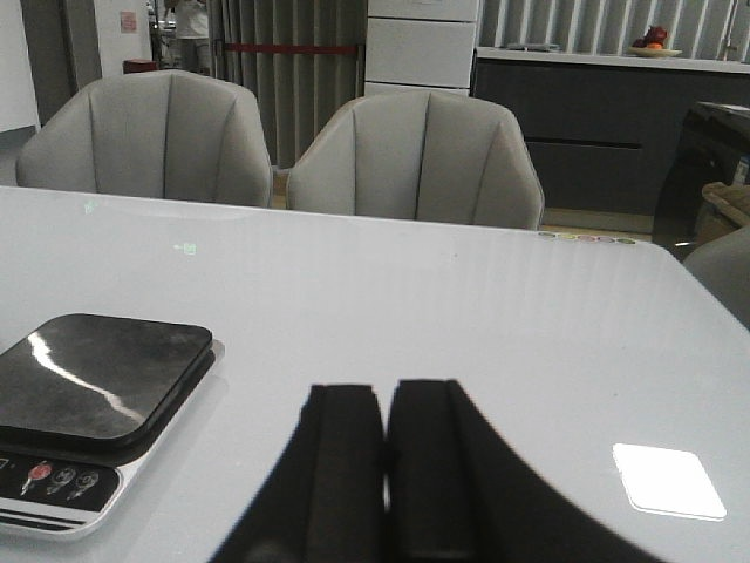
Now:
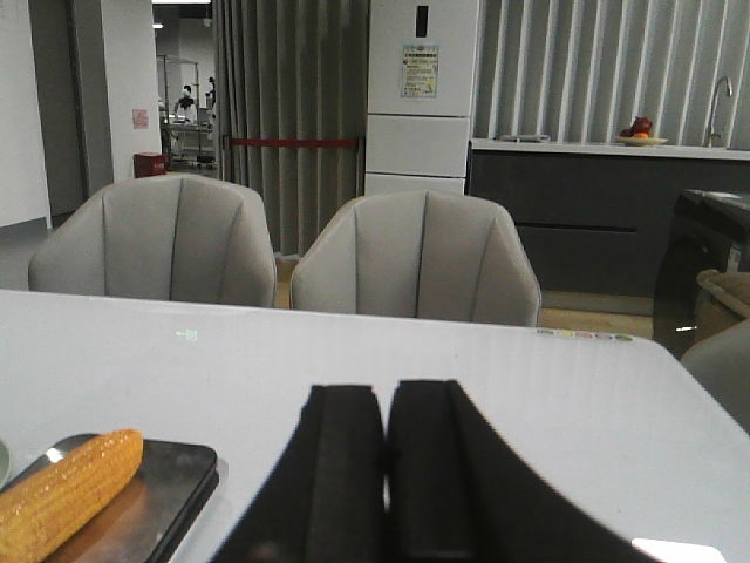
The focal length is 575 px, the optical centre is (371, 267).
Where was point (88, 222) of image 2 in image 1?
[75, 118]
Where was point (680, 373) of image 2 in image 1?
[681, 274]
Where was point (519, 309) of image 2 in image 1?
[521, 213]
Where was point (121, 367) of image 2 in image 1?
[113, 258]
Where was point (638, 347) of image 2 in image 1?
[639, 250]
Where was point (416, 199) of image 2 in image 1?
[418, 101]
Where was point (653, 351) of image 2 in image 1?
[654, 254]
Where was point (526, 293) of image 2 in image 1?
[529, 198]
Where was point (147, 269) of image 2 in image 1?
[138, 169]
